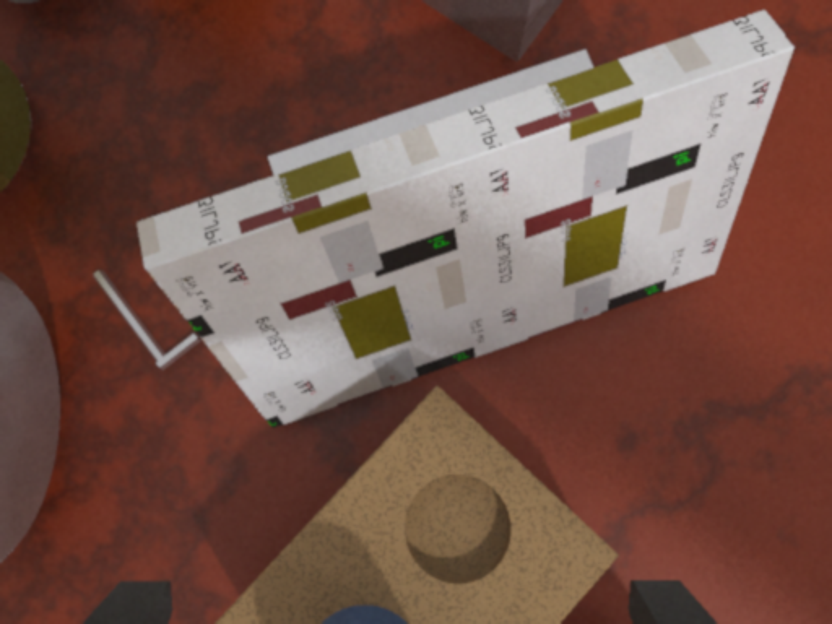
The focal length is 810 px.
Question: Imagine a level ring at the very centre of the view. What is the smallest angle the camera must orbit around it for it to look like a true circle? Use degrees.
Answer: 10

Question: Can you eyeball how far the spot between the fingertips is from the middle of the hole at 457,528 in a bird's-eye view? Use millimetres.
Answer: 11

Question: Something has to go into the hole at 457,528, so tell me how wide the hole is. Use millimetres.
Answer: 28

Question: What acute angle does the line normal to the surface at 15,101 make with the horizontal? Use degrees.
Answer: 0

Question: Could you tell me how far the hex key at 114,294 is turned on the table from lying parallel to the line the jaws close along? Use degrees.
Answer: 51

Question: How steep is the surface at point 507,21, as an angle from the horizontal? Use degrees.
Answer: 90

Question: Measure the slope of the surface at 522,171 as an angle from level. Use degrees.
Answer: 69

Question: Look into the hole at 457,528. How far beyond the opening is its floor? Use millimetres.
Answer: 9

